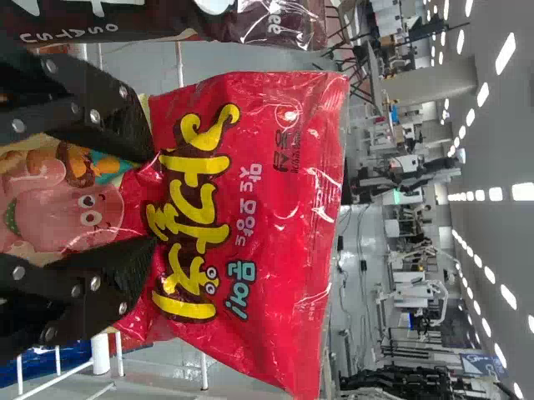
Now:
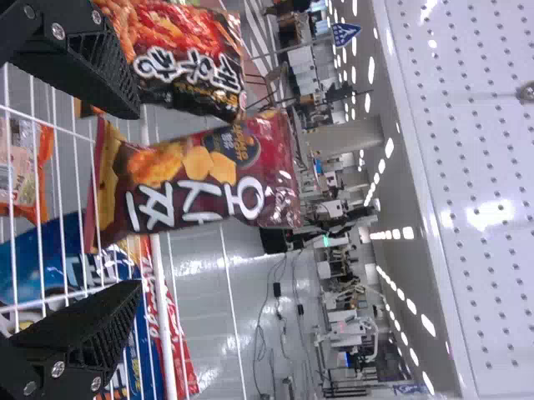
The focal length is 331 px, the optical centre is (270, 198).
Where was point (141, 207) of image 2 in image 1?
out of view
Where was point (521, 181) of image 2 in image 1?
out of view
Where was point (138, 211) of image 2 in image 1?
out of view
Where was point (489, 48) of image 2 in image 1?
out of view
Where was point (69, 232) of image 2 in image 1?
out of view
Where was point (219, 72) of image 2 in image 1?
out of view
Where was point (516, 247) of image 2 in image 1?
out of view
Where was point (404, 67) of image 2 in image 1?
out of view
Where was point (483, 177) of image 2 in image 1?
out of view
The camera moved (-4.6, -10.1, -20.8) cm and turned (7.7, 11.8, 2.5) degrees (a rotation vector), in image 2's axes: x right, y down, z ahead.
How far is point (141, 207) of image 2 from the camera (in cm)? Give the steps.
In image 1: out of view, so can't triangulate
Depth ≈ 34.6 cm
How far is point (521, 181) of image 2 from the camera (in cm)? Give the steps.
In image 1: out of view, so can't triangulate
Depth ≈ 36.1 cm
